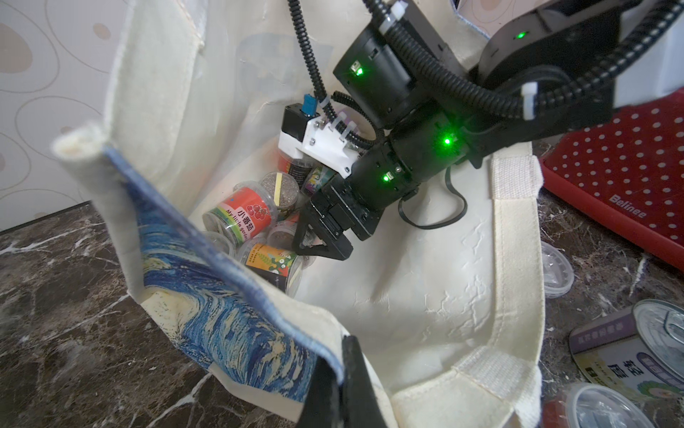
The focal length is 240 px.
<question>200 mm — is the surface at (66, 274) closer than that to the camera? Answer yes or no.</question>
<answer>no</answer>
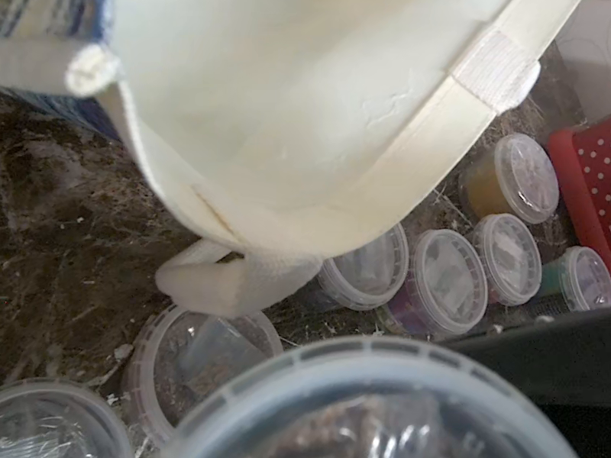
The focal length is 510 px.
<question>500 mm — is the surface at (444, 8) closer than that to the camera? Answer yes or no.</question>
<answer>yes</answer>
